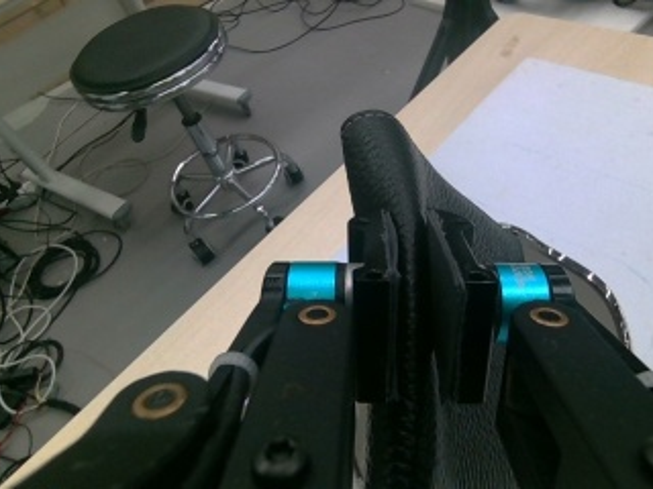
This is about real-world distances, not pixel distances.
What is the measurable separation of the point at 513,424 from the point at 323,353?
0.036 meters

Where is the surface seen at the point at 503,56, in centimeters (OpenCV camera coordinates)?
(19.0, -20.4, 46.0)

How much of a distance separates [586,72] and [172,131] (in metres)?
1.469

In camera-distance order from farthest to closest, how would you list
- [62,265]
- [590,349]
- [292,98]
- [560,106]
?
1. [292,98]
2. [62,265]
3. [560,106]
4. [590,349]

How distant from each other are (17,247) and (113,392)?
4.389 ft

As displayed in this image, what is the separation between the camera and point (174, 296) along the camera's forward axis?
3.799 ft

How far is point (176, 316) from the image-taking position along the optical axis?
3.671 ft

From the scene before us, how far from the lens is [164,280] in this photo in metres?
1.200

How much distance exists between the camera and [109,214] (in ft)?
4.375

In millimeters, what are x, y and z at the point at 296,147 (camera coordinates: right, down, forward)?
(-89, -304, 1406)

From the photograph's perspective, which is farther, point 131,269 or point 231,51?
point 231,51

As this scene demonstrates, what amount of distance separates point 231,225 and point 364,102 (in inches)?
23.85

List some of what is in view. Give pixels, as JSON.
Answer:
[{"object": "black leather wallet", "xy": [394, 184]}]

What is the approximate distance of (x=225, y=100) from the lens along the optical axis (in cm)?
158.3

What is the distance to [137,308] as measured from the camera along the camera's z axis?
1.163m

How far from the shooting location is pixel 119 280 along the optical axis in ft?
4.057

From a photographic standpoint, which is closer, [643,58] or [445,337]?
[445,337]

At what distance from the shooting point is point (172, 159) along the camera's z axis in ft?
4.948
